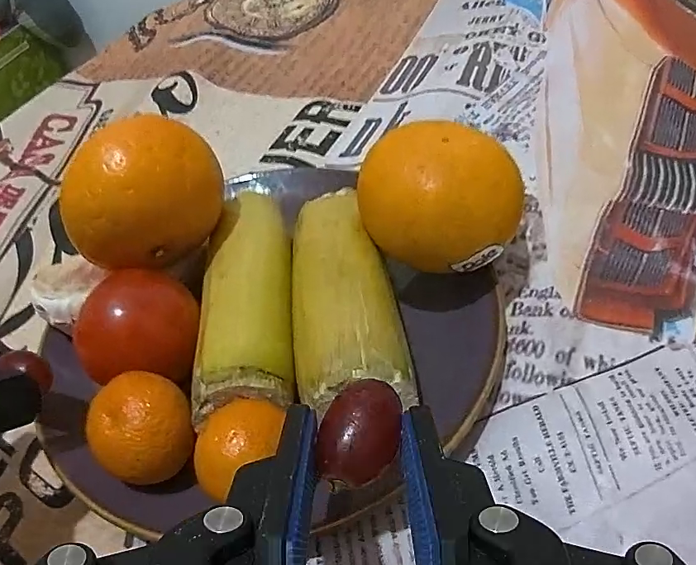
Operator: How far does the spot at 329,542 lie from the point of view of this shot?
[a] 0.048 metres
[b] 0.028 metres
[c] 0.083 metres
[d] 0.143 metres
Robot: [d] 0.143 metres
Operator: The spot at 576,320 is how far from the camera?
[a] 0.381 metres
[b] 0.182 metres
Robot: [b] 0.182 metres
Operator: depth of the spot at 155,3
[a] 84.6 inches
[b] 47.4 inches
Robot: [b] 47.4 inches
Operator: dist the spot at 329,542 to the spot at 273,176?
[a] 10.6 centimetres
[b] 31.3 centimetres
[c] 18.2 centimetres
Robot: [c] 18.2 centimetres
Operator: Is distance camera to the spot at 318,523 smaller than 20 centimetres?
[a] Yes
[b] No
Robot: [a] Yes
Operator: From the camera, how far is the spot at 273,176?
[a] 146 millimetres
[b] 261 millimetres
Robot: [b] 261 millimetres
